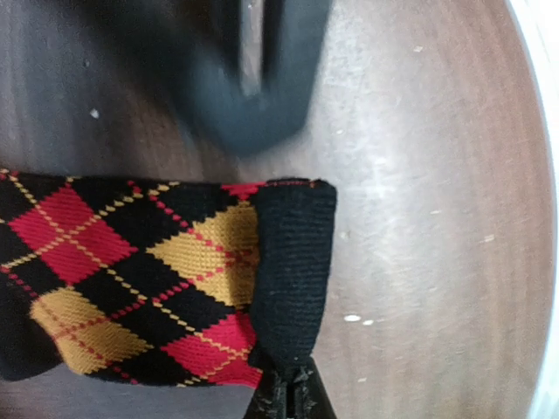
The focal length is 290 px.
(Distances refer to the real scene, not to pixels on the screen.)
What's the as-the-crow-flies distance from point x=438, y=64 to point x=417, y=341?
117 mm
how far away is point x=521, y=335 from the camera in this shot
119 mm
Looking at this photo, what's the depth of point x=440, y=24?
95 mm
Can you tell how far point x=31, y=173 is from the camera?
87 mm
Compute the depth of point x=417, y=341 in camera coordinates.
111 mm
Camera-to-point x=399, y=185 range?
102 mm
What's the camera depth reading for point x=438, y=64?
97 mm
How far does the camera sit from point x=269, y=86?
93 mm
